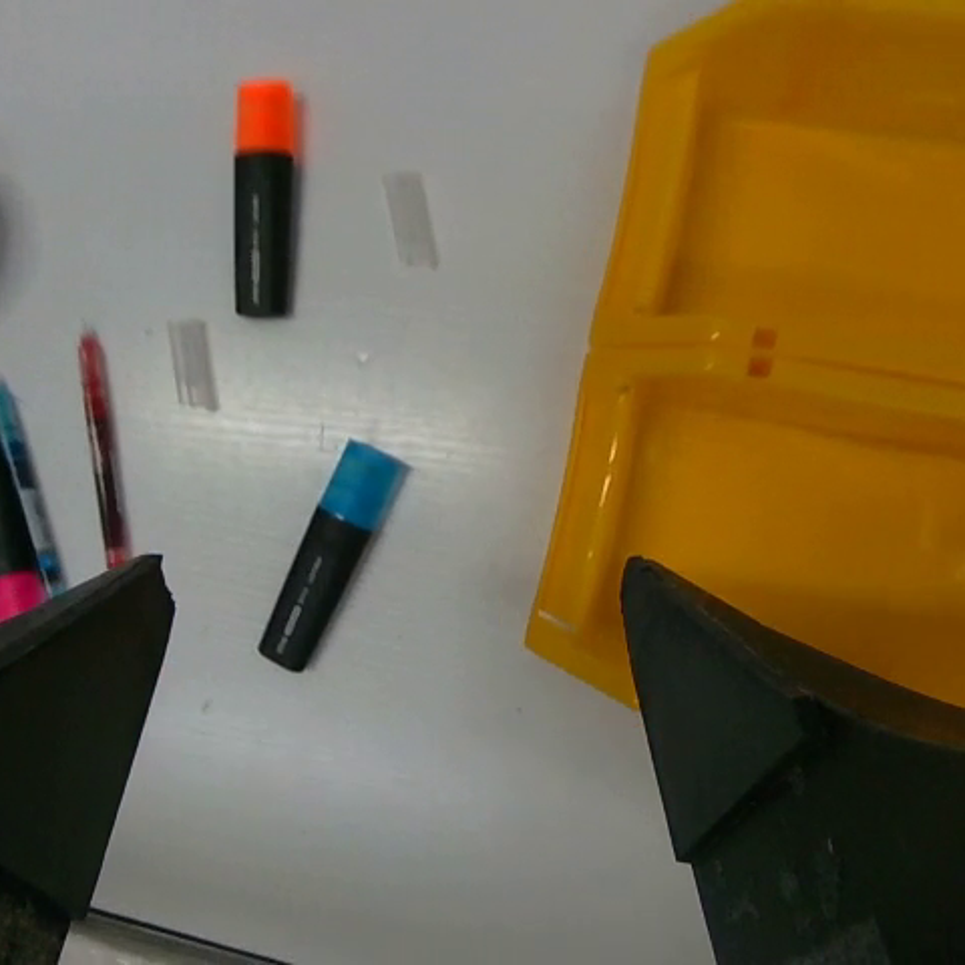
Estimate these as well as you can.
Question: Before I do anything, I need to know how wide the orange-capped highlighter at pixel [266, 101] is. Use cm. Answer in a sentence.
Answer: The width across the orange-capped highlighter at pixel [266, 101] works out to 2.6 cm.

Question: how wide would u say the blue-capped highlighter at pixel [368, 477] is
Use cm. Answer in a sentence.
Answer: The estimated width of the blue-capped highlighter at pixel [368, 477] is 2.6 cm.

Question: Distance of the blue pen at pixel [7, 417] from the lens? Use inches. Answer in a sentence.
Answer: The estimated depth of the blue pen at pixel [7, 417] from the camera is 15.2 in.

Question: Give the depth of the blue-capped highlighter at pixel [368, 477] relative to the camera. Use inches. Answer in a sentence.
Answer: Along the camera's viewing axis, the blue-capped highlighter at pixel [368, 477] is 13.3 in out.

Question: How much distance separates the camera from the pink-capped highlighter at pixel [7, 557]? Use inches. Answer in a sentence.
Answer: The camera sees the pink-capped highlighter at pixel [7, 557] at a depth of 14.8 in.

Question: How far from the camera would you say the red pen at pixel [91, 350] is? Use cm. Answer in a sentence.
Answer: The red pen at pixel [91, 350] is at a depth of 38.1 cm.

